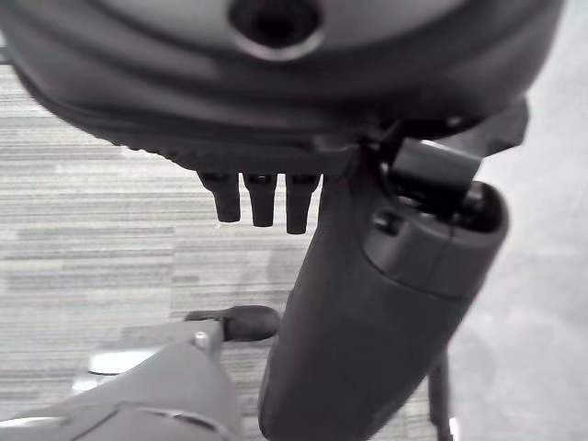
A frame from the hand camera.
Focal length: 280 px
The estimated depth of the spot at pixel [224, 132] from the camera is 5.4 cm.
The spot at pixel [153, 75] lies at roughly 4.4 cm from the camera.
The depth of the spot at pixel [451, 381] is 57.5 cm.
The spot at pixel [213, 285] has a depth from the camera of 62.8 cm.
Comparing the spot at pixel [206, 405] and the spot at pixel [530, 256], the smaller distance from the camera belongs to the spot at pixel [206, 405].
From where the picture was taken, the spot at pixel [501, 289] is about 44.3 cm away.
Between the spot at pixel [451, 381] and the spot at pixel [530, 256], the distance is 33.3 cm.
